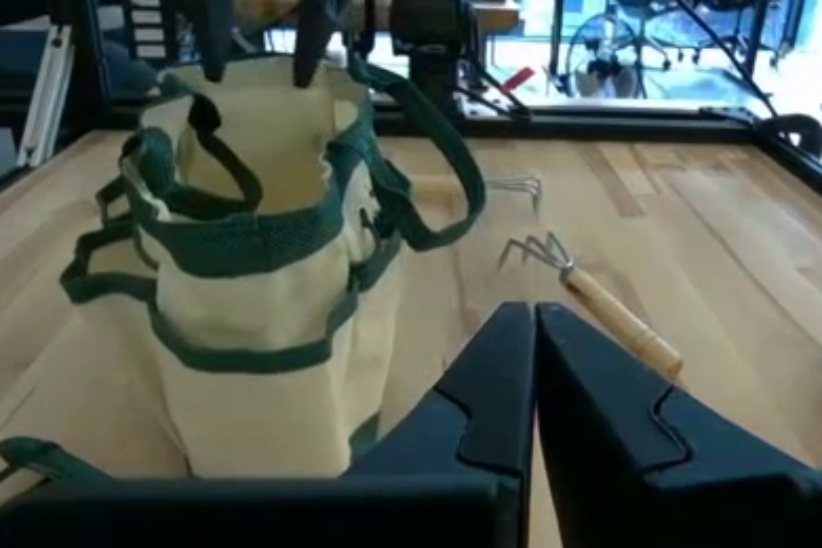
[request] How far is the bag at pixel (x=232, y=279) displaced sideways from the gripper fingers in cm? Count right as positive.
[reply] -8.6
[request] fingertips to the bag at pixel (x=232, y=279), forward component along the gripper's axis only in cm?
[reply] 9.6
